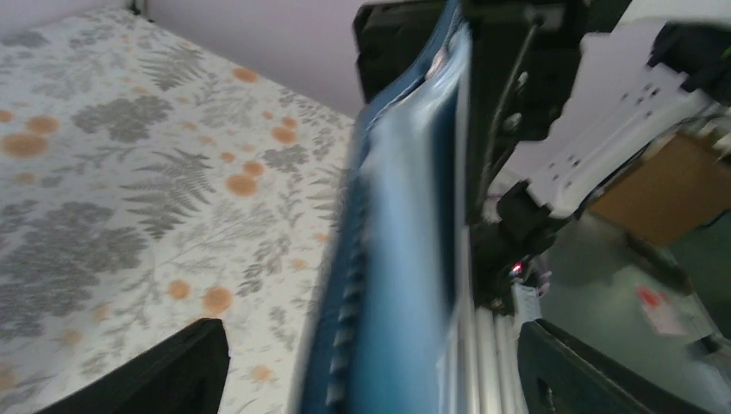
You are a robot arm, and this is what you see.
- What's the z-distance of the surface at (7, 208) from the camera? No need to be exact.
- Roughly 14 inches from the viewpoint.
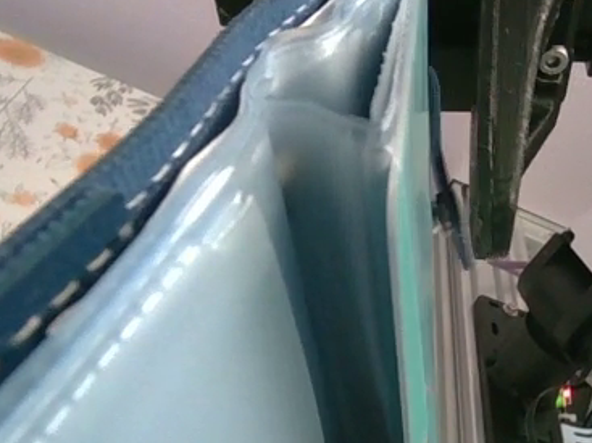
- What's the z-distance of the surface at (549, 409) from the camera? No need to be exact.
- Roughly 22 inches from the viewpoint.
